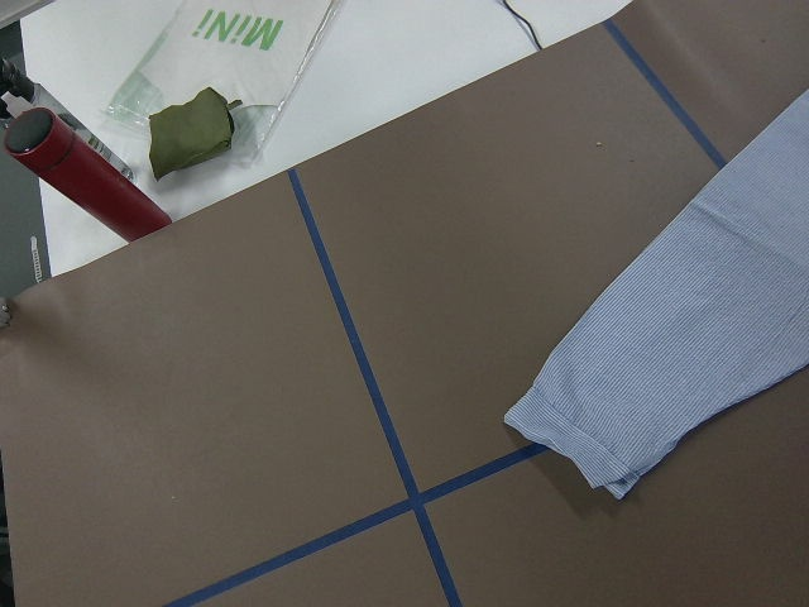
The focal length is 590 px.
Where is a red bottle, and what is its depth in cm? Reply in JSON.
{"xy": [41, 139], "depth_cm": 62.4}
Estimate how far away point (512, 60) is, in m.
0.81
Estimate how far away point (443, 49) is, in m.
0.84
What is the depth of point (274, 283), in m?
0.63
